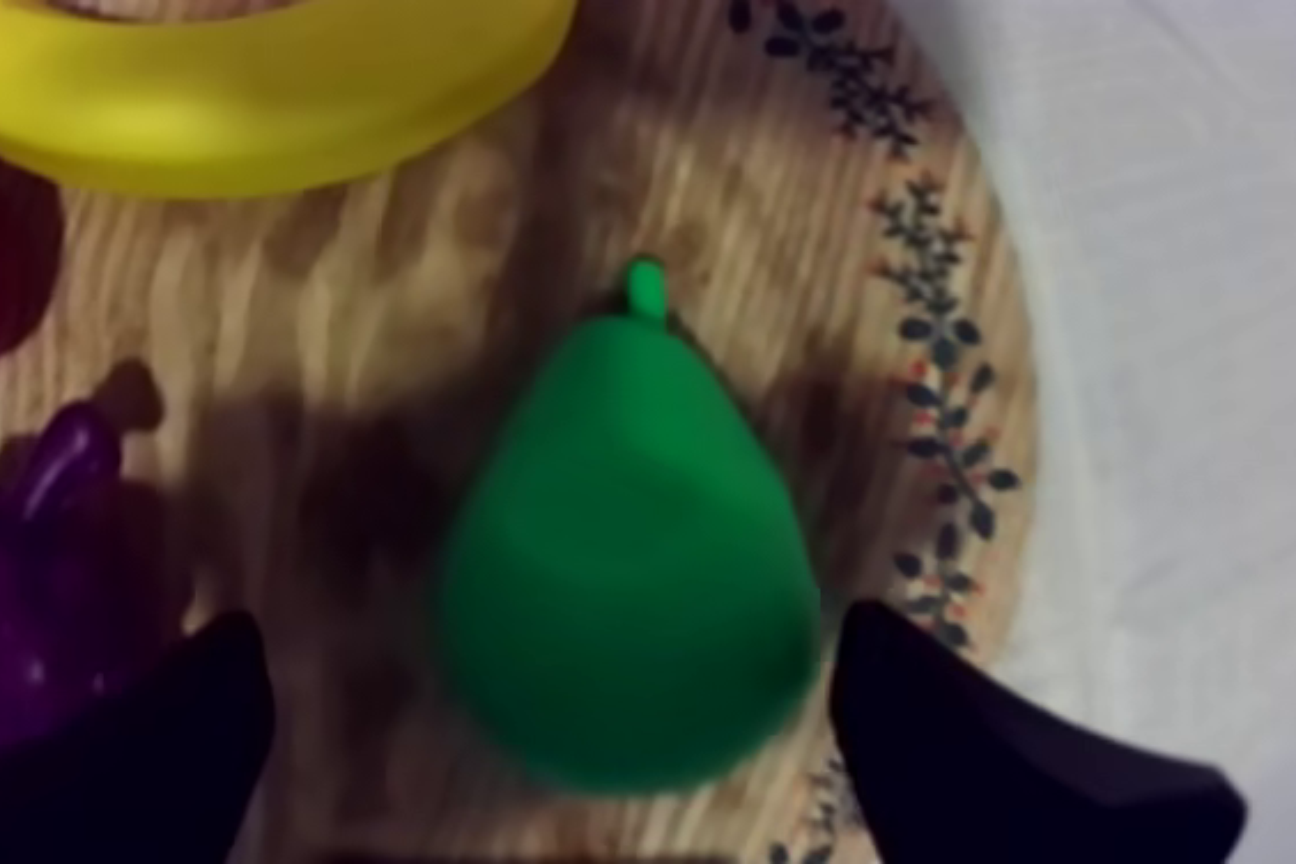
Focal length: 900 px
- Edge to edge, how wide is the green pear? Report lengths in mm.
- 61 mm
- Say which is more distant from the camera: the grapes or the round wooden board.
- the round wooden board
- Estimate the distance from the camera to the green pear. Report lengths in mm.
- 128 mm
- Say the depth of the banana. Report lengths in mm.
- 128 mm
